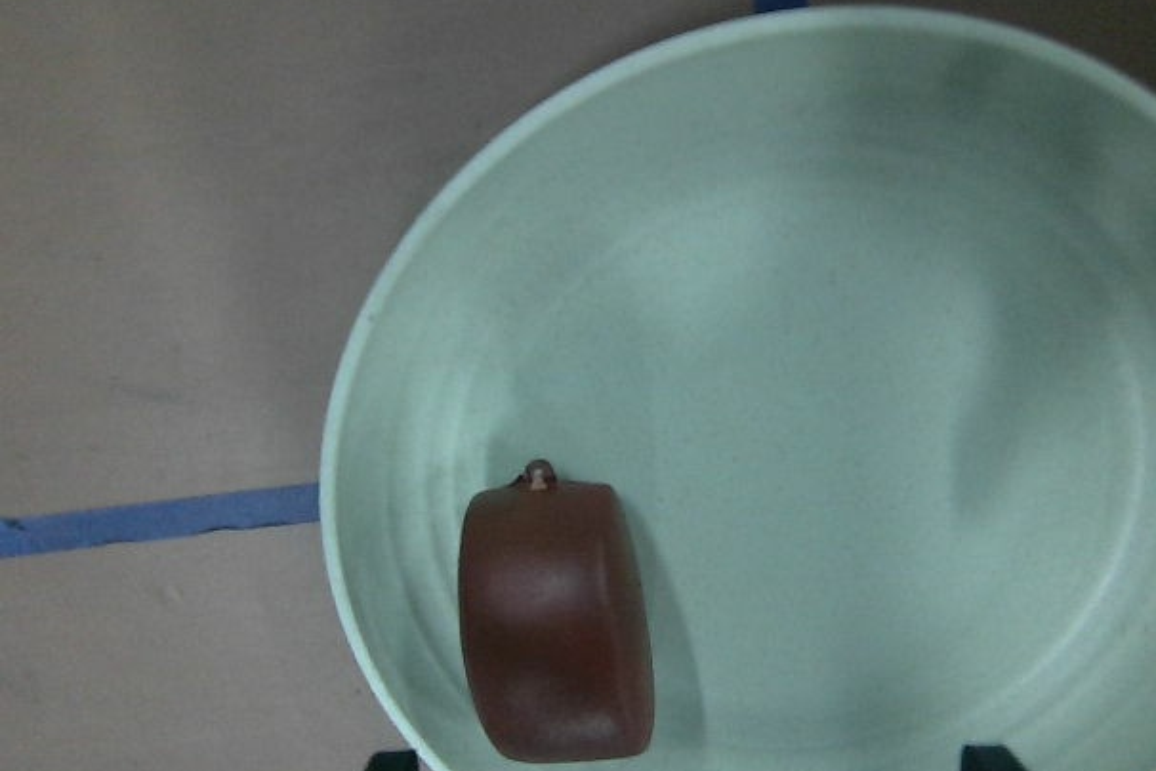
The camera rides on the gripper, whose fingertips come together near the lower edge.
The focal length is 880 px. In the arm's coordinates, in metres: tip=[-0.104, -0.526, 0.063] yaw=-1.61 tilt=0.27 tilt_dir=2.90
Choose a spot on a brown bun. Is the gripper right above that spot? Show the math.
Brown bun: at (557, 623)
Going straight down, the gripper lands at: (679, 614)
Error right in the picture ≈ -0.024 m
Error up in the picture ≈ 0.020 m
Picture right, in the arm's axes = (cos(yaw), sin(yaw)) = (cos(-1.61), sin(-1.61)) = (-0.039, -0.999)
Picture up, in the arm's axes = (-sin(yaw), cos(yaw)) = (0.999, -0.039)
Move = error right × picture right + error up × picture up = -0.024 × (-0.039, -0.999) + 0.020 × (0.999, -0.039) = (0.021, 0.023) m
Target = tip + move = (-0.104, -0.526) + (0.021, 0.023) = (-0.083, -0.503) m
Length of the move = √(0.021² + 0.023²) = 0.031 m
Lined up (within 0.02 m)? 0.031 ≥ 0.02, so no
